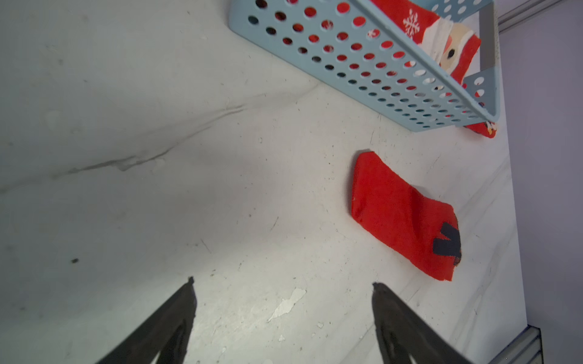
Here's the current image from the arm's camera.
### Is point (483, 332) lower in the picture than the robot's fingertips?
Yes.

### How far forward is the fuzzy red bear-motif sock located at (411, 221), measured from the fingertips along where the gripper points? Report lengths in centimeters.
14.4 cm.

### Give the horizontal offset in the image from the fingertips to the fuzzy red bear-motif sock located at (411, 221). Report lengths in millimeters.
Right: 156 mm.

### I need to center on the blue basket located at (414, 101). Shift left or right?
Right.

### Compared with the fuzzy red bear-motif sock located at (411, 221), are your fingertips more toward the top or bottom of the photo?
Bottom.

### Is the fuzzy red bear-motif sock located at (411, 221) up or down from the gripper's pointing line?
Down.

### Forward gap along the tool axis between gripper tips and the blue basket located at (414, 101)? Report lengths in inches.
6.3 in.

